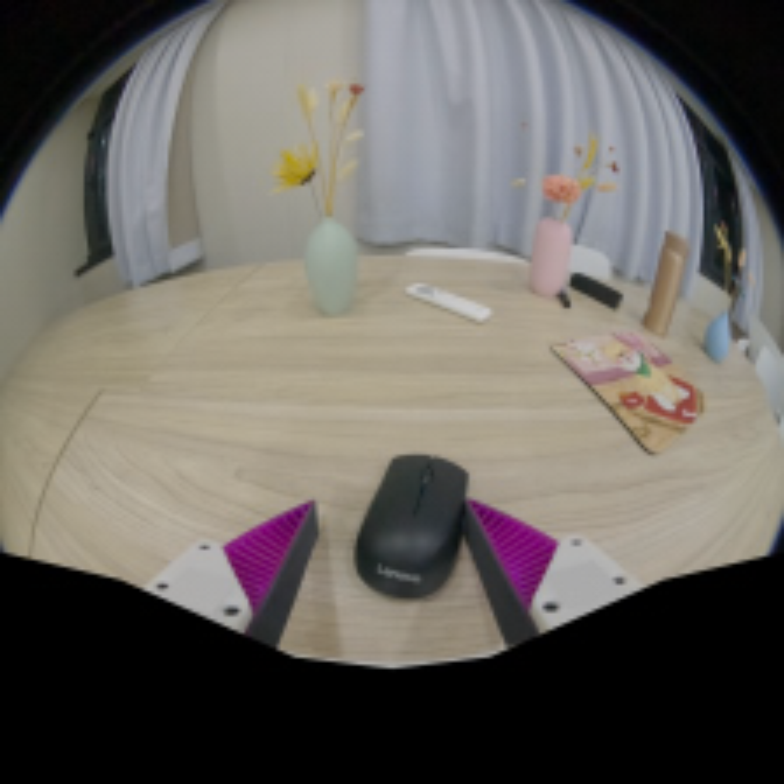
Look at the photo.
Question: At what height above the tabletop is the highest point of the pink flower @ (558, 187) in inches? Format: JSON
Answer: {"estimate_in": 9.0}

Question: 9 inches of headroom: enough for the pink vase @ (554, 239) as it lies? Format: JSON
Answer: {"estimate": true}

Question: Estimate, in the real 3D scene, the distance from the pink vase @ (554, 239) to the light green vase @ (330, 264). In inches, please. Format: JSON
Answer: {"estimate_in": 14.5}

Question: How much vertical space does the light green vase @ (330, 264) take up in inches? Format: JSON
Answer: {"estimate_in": 4.9}

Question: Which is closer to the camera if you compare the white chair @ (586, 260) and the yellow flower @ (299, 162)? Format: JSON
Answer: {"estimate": "yellow flower"}

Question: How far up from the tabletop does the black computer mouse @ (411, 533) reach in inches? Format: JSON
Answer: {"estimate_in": 1.5}

